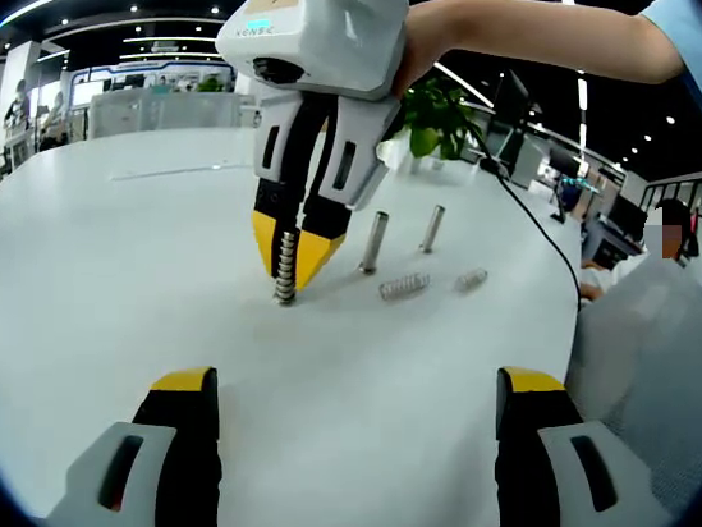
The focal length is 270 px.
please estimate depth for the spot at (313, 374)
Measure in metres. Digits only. 0.151
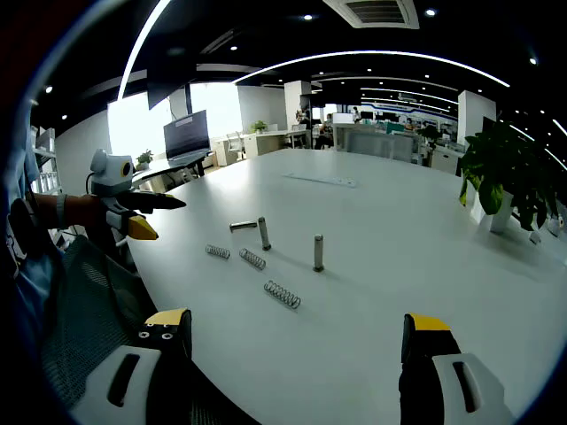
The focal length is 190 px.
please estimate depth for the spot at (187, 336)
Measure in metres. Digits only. 0.082
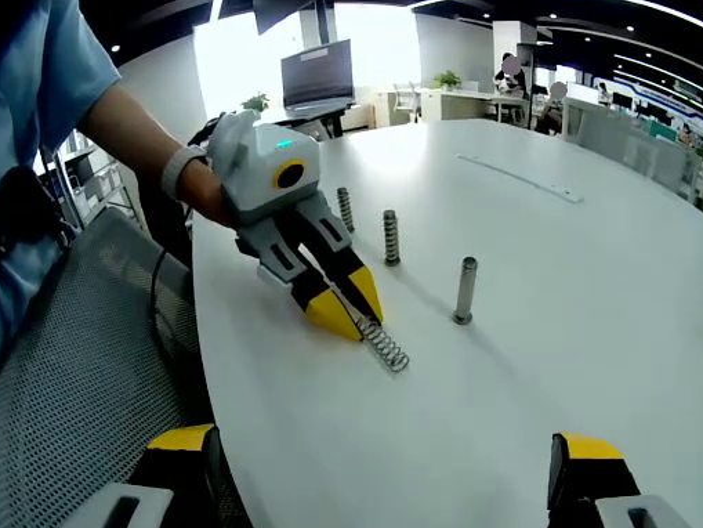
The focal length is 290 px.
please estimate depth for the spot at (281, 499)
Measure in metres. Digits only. 0.131
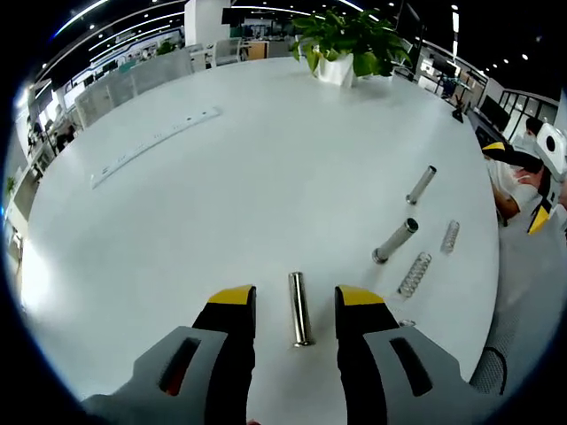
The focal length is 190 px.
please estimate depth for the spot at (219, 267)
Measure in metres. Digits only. 0.145
